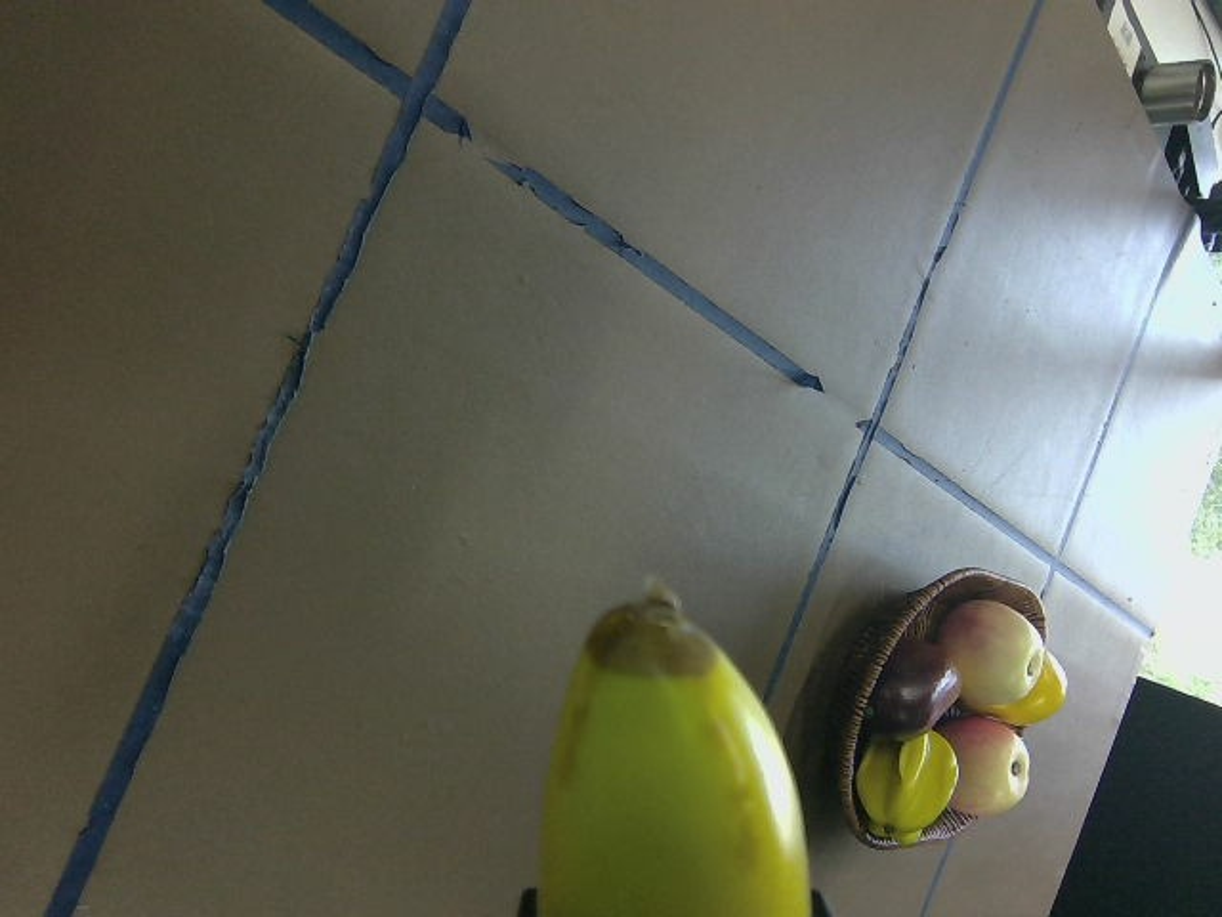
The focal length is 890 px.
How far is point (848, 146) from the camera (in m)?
0.542
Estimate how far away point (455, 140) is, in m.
0.373
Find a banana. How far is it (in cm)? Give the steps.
Position in the image: (673, 816)
Opposite edges: (552, 752), (783, 752)
Apparent size = 783 - 552 = 231 px
True size: about 3.4 cm
Depth = focal length * true size / apparent size = 890 * 3.4 / 231 = 13.1 cm
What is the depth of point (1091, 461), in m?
0.901
